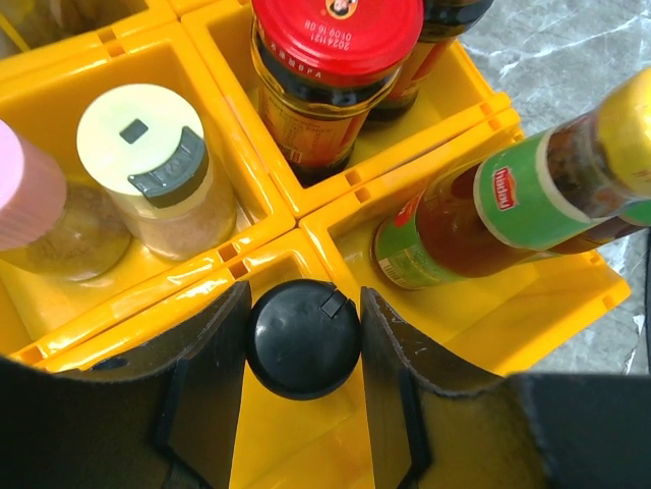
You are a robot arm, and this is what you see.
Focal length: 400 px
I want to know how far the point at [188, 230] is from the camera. Its depth is about 19.9 centimeters.
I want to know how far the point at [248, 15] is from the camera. Its depth is about 21.1 centimeters.
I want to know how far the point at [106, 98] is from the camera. Its depth is about 15.0 centimeters.
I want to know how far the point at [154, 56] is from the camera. Its depth is about 19.4 centimeters.
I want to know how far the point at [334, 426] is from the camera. Its depth is about 24.6 centimeters.
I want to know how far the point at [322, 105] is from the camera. Its depth is about 16.5 centimeters.
